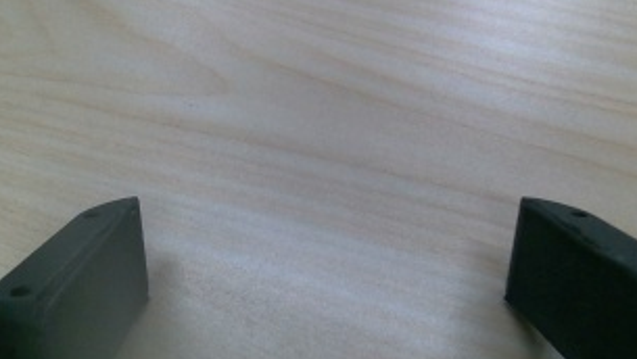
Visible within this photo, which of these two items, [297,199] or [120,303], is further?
[297,199]

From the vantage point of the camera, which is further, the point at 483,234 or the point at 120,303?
the point at 483,234

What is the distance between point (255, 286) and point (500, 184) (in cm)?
6.7

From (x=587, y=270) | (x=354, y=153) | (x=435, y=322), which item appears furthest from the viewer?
(x=354, y=153)

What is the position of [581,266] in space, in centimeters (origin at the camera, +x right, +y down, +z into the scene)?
(4.1, 1.4, 7.4)

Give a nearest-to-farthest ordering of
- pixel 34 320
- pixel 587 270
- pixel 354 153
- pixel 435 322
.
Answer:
1. pixel 34 320
2. pixel 587 270
3. pixel 435 322
4. pixel 354 153

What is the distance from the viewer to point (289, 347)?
96 millimetres

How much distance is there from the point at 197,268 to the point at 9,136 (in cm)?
6.6

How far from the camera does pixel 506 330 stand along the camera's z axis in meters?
0.101

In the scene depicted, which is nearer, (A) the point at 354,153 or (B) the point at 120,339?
(B) the point at 120,339

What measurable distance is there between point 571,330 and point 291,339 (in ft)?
0.172

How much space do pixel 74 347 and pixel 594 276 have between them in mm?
76

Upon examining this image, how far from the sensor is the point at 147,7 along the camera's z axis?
14.5 cm

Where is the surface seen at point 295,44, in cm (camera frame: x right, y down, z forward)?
(-0.7, -4.1, 14.1)

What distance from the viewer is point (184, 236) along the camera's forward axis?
0.107m

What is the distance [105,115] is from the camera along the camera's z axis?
0.123 m

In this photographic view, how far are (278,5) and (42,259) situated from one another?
11.5 centimetres

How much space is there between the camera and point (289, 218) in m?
0.111

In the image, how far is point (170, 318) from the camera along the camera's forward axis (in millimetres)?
97

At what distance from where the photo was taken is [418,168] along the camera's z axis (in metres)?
0.121

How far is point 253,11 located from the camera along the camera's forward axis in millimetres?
147

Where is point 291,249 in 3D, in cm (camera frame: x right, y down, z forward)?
(-0.7, 1.7, 10.7)

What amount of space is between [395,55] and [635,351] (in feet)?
0.329
